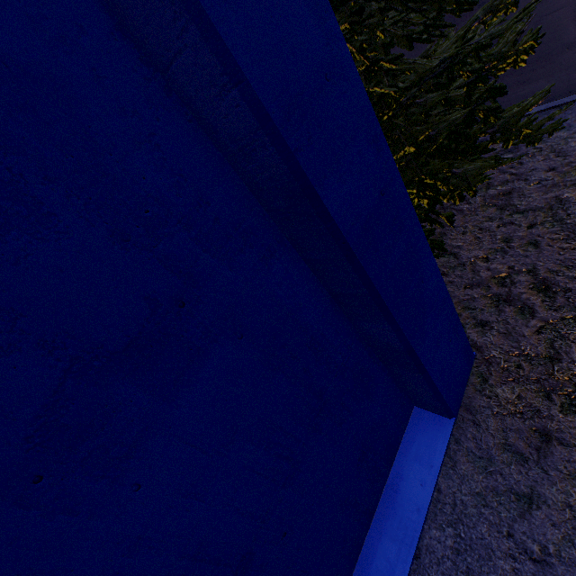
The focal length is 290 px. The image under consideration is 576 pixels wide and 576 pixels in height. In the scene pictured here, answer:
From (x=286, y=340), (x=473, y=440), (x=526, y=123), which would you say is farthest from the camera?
(x=526, y=123)

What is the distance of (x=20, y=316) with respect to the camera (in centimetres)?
129

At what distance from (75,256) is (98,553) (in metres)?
1.58

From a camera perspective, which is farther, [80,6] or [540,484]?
[540,484]

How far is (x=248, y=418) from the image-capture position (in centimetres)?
214

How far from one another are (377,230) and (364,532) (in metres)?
3.43

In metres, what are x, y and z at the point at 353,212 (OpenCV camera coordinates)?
(0.46, -0.52, 2.01)

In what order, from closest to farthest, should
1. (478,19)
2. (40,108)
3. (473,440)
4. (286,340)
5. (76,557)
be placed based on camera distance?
(40,108) → (76,557) → (286,340) → (473,440) → (478,19)

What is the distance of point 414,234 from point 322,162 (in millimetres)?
1288

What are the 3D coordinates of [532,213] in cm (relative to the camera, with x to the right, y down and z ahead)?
(421, -128, 496)

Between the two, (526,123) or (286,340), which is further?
(526,123)

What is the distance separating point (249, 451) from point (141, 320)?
4.24ft

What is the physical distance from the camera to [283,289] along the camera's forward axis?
229 centimetres

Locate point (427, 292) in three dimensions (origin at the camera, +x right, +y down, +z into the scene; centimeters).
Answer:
(140, 4, 287)

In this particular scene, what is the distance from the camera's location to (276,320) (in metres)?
2.26

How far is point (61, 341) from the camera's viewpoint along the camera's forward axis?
1.39 meters

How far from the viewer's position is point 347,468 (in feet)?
9.87

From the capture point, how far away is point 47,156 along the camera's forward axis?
131 centimetres

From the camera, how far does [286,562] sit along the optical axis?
2492 millimetres

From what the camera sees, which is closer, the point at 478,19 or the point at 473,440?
the point at 473,440

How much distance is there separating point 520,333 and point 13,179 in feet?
16.9

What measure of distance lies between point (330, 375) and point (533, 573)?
8.04 ft

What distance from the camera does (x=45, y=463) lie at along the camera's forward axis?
138 centimetres
